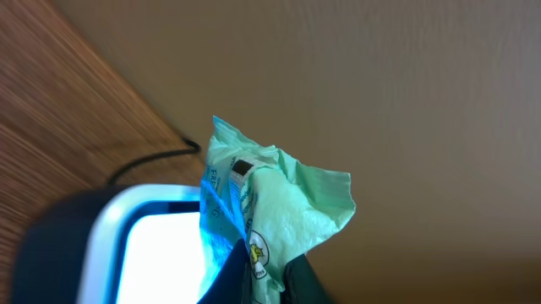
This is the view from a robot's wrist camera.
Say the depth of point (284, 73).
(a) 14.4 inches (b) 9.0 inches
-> (b)
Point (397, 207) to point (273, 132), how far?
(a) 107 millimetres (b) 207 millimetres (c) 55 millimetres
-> (b)
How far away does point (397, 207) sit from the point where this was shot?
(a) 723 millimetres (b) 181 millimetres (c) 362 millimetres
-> (c)
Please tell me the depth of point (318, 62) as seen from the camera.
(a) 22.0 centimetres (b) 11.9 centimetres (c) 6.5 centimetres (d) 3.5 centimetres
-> (a)
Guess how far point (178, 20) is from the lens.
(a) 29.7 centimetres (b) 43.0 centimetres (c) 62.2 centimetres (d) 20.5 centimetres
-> (d)
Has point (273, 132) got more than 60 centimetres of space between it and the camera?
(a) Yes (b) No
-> (b)
